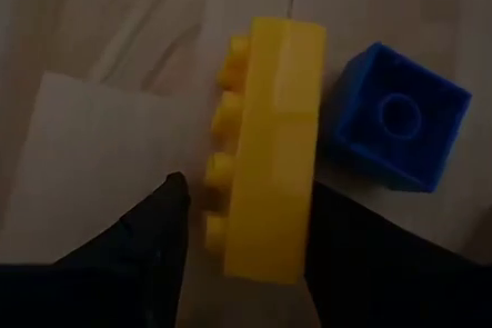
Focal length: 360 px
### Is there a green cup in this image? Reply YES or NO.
NO

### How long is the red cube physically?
There isn't a red cube in this view.

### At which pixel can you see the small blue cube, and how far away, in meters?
(x=401, y=120), 0.104 metres

